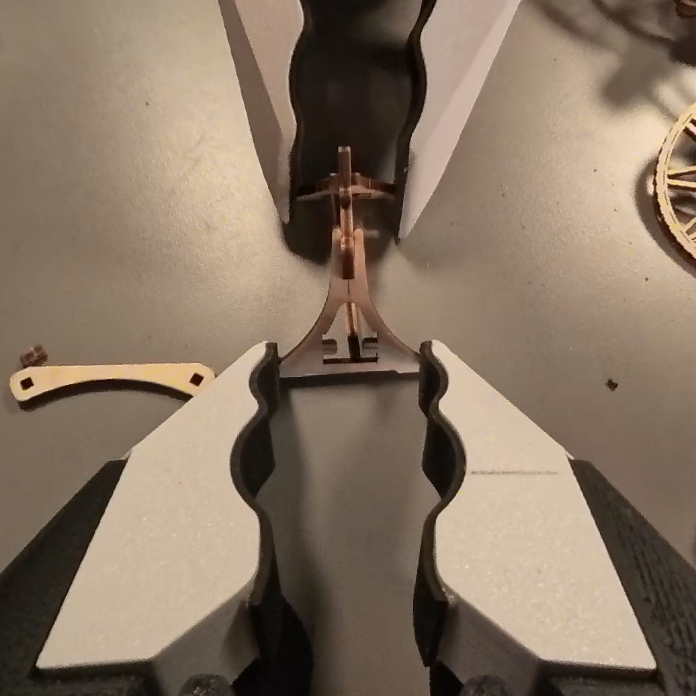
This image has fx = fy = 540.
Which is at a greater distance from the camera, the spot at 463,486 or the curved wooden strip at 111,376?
curved wooden strip at 111,376
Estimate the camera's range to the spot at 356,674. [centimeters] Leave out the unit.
12.4
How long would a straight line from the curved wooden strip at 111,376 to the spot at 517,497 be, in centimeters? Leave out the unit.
11.6
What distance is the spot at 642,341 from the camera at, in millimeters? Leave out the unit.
156
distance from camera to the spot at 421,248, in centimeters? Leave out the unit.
16.9
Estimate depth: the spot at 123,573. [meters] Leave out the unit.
0.071
